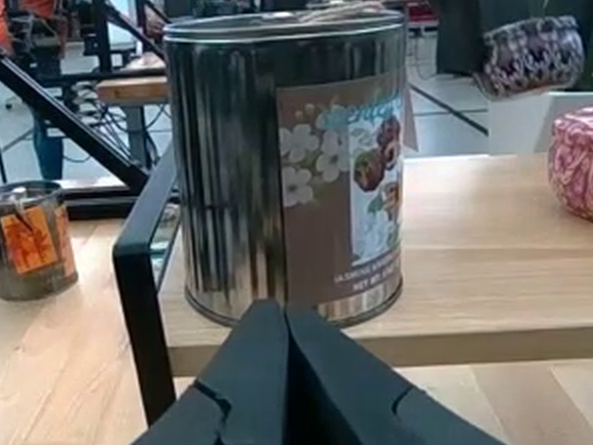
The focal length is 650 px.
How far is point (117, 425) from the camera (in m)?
0.40
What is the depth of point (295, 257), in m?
0.19
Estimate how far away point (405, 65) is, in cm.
18.8
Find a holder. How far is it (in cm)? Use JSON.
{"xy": [529, 55], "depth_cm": 38.0}
